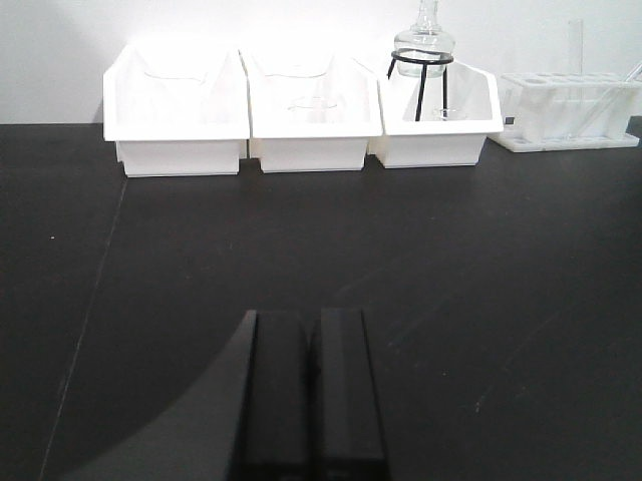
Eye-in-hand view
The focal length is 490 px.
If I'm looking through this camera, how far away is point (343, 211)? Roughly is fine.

I'd estimate 53 centimetres.

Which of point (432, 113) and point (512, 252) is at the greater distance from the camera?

Point (432, 113), I'd say.

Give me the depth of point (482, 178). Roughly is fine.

63 centimetres or so.

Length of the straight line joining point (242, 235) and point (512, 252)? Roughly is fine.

Close to 26 centimetres.

